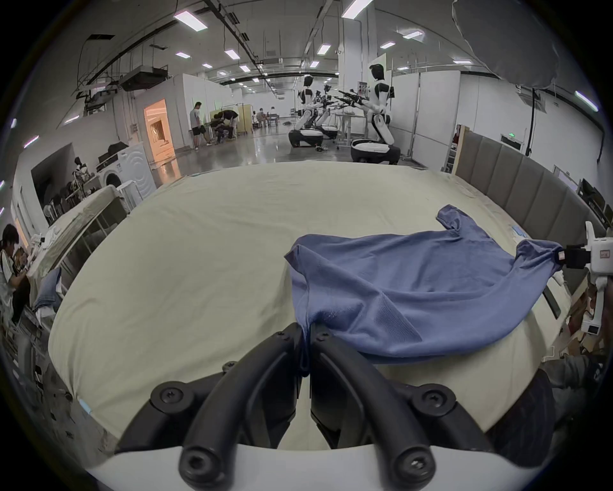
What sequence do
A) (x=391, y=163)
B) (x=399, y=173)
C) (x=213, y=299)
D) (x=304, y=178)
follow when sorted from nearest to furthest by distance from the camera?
(x=213, y=299) < (x=304, y=178) < (x=399, y=173) < (x=391, y=163)

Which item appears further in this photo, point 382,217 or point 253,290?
point 382,217

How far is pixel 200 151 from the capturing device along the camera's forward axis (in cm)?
468.5

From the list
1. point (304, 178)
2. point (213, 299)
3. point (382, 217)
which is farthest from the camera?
point (304, 178)

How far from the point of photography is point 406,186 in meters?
0.685

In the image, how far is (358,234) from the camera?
0.421 m

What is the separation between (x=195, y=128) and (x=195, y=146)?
733 mm

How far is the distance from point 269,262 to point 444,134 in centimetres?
310.6

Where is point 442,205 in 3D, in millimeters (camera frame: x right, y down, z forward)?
(526, -160, 564)

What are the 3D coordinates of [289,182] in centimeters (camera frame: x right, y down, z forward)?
(-6.9, -25.7, 69.3)

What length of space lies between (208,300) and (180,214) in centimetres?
41.6

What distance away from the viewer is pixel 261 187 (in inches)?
25.82

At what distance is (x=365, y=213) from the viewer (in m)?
0.497

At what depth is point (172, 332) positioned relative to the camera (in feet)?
0.748

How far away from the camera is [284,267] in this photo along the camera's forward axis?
34.5 centimetres

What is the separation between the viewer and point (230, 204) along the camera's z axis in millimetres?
557

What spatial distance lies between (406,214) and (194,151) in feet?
22.621

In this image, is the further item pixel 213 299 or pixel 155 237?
pixel 155 237

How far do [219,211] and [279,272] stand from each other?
13.23 inches

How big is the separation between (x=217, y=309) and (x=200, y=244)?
207 millimetres

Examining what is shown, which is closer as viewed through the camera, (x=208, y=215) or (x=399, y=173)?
(x=208, y=215)

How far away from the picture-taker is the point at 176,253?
1.238 feet

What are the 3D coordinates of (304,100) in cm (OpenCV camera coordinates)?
(-5.1, -286.3, 282.5)
